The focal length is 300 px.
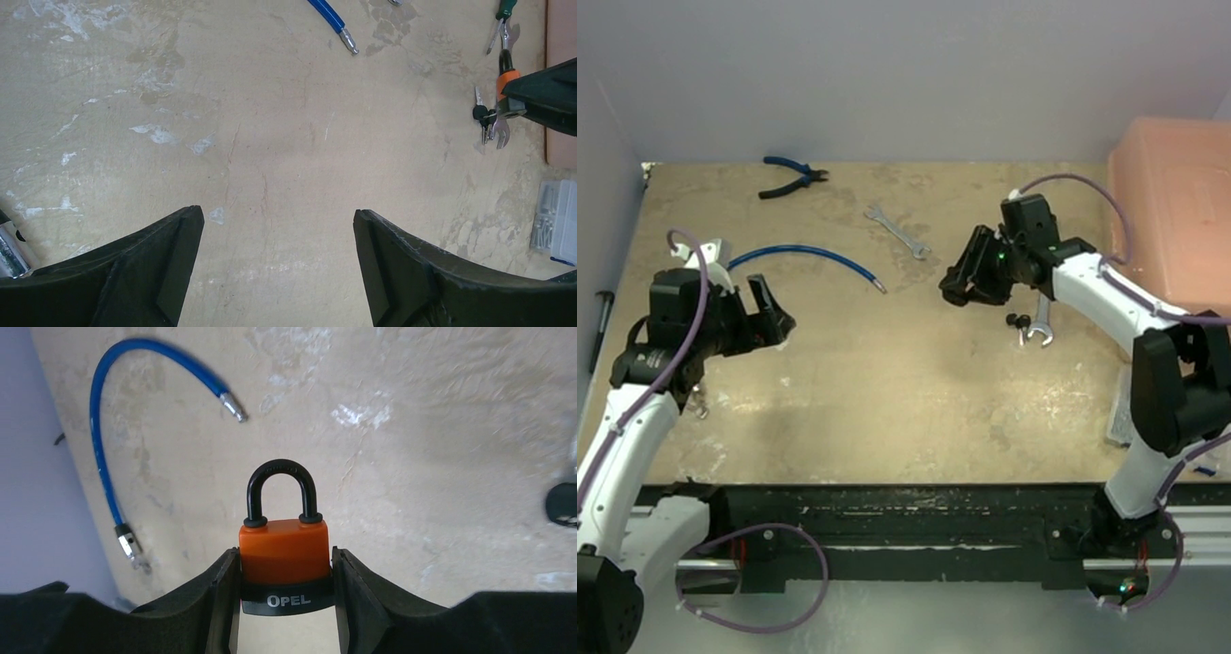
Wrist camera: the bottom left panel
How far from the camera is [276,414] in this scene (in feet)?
0.850

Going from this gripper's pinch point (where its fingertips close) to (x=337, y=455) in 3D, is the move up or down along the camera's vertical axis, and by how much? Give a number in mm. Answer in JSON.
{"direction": "up", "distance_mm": 58}

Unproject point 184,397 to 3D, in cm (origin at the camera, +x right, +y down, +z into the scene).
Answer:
(-12.1, -10.8, 32.6)

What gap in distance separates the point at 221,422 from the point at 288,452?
88 millimetres

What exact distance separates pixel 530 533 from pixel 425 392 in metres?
0.106

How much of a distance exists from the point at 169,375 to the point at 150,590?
420mm

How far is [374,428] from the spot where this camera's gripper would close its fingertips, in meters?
0.114

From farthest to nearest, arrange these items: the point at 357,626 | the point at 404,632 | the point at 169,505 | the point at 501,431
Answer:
1. the point at 169,505
2. the point at 501,431
3. the point at 357,626
4. the point at 404,632

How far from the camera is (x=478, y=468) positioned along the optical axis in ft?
0.594

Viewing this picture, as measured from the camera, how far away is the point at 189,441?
0.345 meters

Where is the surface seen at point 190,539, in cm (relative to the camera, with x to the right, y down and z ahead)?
(-14.4, 6.2, 41.2)

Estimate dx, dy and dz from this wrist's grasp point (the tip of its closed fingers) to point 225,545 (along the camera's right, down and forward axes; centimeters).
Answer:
(-8.4, 3.7, 22.0)

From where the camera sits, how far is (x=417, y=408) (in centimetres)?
19.1

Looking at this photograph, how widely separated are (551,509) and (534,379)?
2.82 inches

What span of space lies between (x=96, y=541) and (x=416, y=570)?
701mm

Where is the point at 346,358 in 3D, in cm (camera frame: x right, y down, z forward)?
(3.7, -9.6, 20.8)

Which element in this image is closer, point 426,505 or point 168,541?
point 426,505

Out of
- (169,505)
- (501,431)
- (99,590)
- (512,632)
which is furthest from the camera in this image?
(99,590)

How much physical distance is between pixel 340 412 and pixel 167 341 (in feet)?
0.716

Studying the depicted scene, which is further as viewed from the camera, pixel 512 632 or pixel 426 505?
pixel 426 505

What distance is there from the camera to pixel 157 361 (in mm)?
335

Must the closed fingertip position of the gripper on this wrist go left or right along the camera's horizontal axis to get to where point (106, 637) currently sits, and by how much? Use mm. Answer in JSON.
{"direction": "left", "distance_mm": 25}

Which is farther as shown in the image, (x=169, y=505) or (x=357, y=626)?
(x=169, y=505)

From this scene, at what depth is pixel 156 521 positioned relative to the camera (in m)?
0.459

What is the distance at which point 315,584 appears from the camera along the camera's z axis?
0.441 ft

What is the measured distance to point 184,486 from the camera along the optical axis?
38.1 cm

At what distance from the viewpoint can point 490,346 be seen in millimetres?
160
